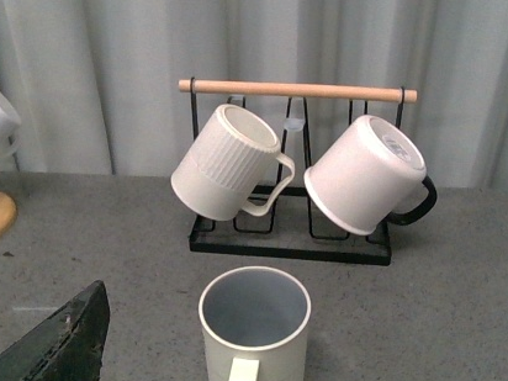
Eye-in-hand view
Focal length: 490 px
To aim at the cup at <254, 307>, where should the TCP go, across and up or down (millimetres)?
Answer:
13 millimeters left / 227 millimeters down
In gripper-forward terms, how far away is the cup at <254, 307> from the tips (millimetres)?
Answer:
229 millimeters
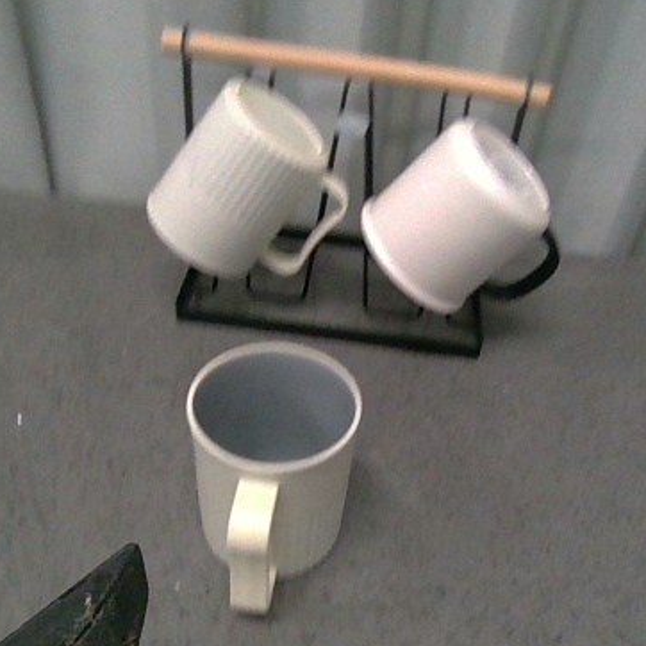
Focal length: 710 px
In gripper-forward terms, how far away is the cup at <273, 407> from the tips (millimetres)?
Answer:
260 millimeters
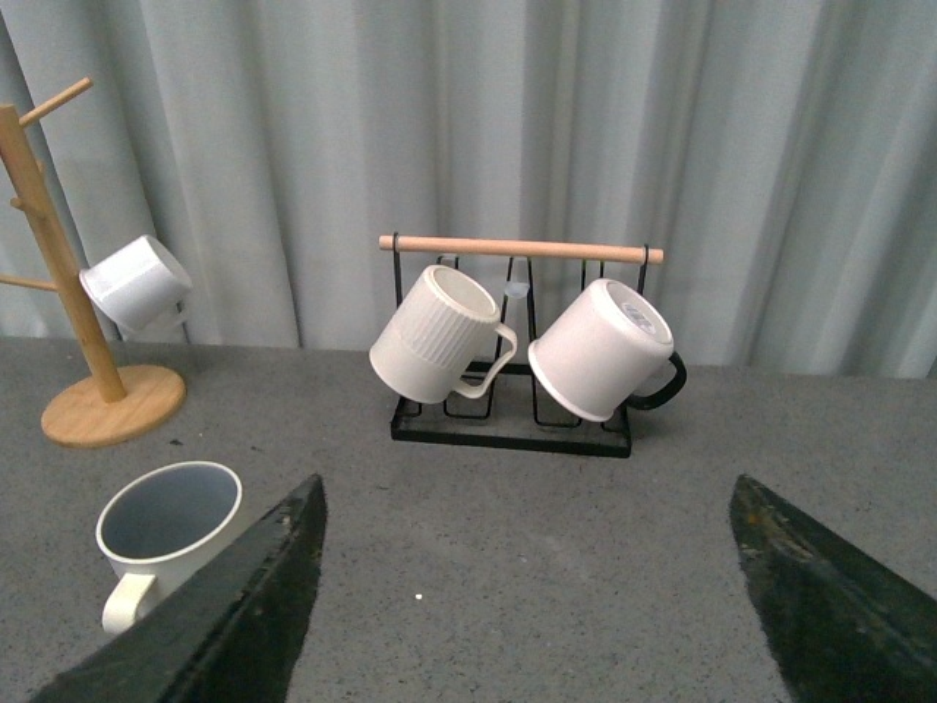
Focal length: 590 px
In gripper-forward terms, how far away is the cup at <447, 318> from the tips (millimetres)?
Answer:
345 millimeters
